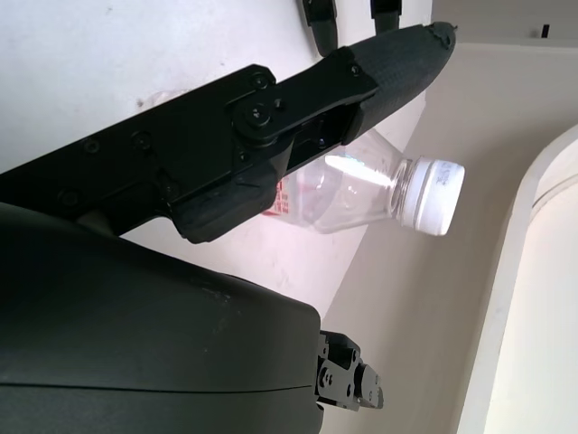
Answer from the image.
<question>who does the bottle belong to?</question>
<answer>can't tell from the photo</answer>
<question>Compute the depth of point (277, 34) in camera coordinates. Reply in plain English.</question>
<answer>Point (277, 34) sits about 0.290 meters away.</answer>
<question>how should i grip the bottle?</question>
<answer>gently, so the thin plastic doesn't crush</answer>
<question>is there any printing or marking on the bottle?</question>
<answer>yes, there's some red printing on it, partly hidden behind the gripper.</answer>
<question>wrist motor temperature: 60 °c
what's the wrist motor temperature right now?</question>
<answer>the wrist motor is reading 60 °c.</answer>
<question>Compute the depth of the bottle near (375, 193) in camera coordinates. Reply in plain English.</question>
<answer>About 0.154 meters from the camera.</answer>
